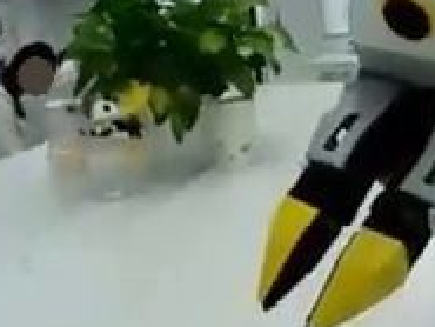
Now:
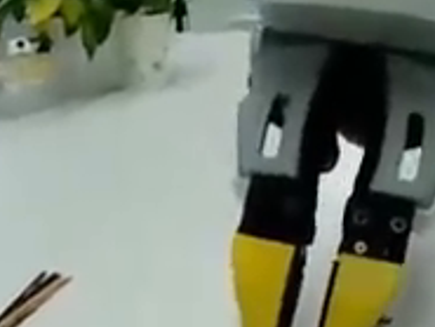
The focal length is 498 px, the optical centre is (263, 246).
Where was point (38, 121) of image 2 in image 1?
[134, 208]
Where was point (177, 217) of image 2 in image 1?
out of view
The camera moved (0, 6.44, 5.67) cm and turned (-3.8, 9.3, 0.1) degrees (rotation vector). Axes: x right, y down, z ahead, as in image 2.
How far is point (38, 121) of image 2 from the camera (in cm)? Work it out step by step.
In image 1: (134, 208)
Lens distortion: too large to triangulate
Estimated depth ~ 57.4 cm
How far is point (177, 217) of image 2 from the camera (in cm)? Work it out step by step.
In image 1: out of view, so can't triangulate
Estimated depth ~ 31.0 cm
